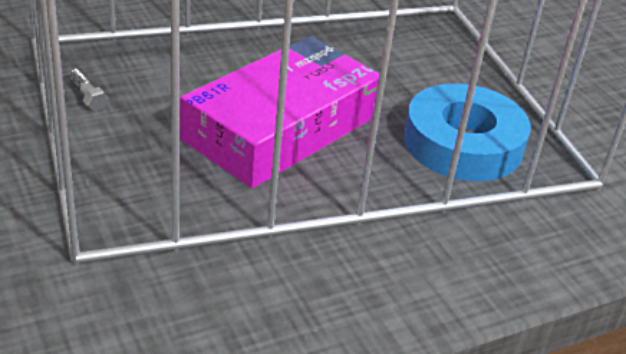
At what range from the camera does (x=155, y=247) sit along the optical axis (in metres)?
0.464

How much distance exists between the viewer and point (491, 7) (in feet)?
1.428

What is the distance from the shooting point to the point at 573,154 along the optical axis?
0.557 metres

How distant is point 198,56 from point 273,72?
8.2 cm

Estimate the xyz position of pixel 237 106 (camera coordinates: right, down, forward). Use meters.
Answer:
(-0.041, -0.038, 0.519)

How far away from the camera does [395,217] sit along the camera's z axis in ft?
1.645

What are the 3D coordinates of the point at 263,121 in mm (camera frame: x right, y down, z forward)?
(-27, -30, 511)

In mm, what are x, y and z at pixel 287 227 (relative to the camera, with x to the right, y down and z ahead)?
(-13, 26, 483)

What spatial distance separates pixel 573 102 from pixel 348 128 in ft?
0.513

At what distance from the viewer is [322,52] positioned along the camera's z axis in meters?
0.572

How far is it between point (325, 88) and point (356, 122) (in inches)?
1.31

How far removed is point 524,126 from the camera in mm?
550

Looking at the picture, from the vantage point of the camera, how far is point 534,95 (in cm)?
61.3

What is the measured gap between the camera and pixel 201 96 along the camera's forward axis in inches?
20.62

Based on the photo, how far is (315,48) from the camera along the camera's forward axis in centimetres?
57.5

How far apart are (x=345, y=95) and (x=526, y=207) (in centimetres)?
11.8
